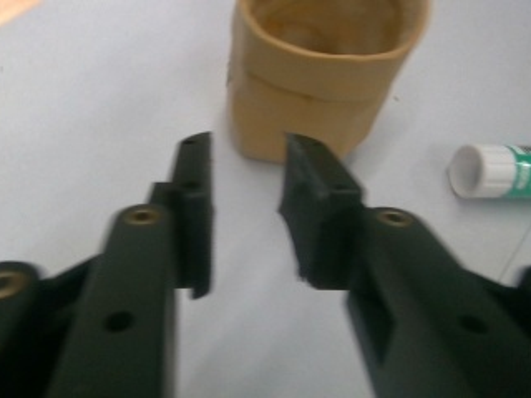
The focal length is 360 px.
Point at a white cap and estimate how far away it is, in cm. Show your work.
Pixel: (482, 168)
Edges: (482, 145), (482, 196)
Size in pixels = 196 - 145 = 51 px
True size ≈ 2.4 cm
Depth = focal length * true size / size in pixels = 360 * 2.4 / 51 = 16.9 cm
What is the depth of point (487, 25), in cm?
22.2
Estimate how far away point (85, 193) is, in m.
0.175
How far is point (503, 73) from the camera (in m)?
0.206
